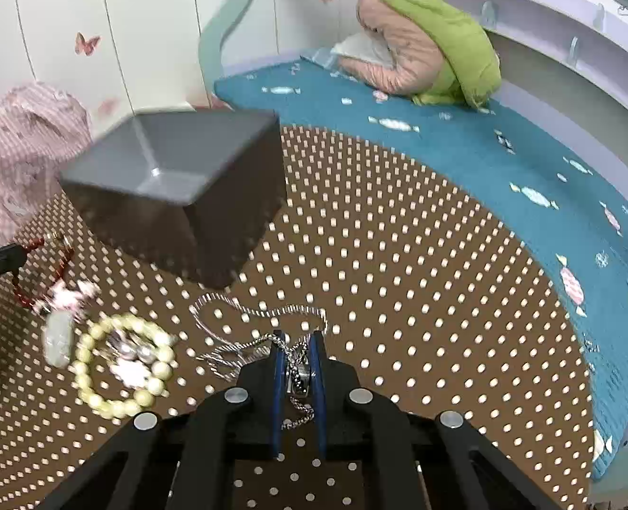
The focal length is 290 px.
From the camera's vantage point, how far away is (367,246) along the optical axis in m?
0.186

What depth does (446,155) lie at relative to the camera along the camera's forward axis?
76.7 cm

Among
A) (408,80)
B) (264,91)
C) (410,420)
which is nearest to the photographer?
(410,420)

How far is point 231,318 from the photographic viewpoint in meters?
0.155

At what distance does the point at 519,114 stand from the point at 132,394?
1692 mm

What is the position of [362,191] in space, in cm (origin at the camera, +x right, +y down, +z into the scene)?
(3.7, -4.9, 22.1)

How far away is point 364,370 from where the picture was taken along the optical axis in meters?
0.136

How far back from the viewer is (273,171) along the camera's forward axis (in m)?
0.180

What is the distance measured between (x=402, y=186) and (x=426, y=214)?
3.4 centimetres

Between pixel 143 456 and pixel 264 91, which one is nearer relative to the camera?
pixel 143 456

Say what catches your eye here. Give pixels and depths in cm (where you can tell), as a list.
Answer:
- pale yellow bead bracelet (162, 370)
- silver chain necklace (249, 318)
- grey square plastic box (182, 166): 23.3 cm
- blue bed (463, 157): 77.0 cm

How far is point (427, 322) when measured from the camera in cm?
15.1

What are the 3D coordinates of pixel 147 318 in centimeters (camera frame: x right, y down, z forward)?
(-10.0, 3.8, 15.4)

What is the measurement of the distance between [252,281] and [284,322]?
0.110ft

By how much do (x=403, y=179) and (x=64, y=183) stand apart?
0.260 meters

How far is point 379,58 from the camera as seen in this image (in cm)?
103.3

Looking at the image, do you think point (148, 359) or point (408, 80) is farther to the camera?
point (408, 80)

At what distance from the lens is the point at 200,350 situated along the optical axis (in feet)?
0.467
